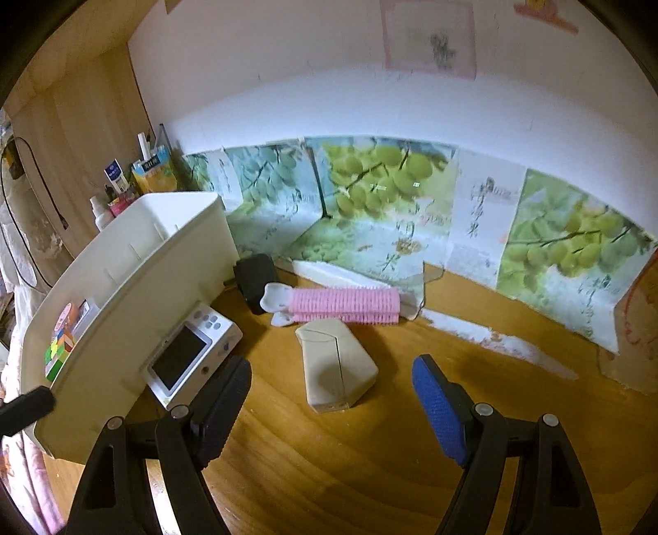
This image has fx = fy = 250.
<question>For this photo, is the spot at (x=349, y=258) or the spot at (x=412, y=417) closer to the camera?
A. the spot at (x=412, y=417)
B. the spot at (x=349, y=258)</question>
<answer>A</answer>
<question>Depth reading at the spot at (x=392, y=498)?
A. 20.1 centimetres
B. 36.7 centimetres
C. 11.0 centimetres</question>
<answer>C</answer>
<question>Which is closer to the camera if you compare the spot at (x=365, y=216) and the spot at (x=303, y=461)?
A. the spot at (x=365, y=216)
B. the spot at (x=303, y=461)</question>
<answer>B</answer>
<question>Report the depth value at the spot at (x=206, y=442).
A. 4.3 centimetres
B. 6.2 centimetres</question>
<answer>B</answer>
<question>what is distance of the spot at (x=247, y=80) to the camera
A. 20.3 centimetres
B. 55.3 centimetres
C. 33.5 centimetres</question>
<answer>A</answer>
